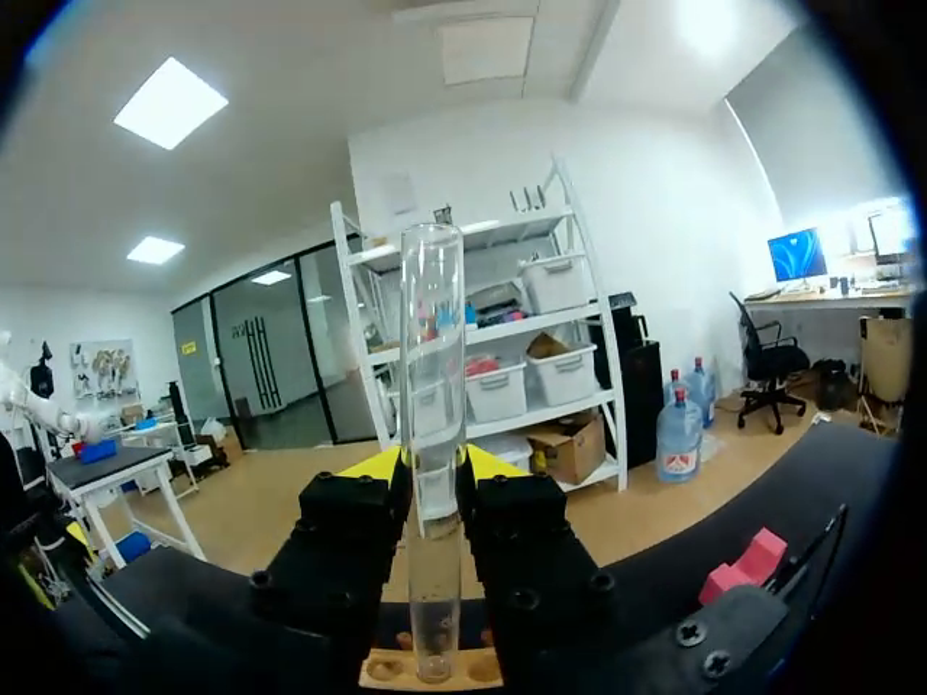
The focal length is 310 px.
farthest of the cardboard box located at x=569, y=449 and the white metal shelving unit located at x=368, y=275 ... The white metal shelving unit.
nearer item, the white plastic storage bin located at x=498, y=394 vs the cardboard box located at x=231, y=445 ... The white plastic storage bin.
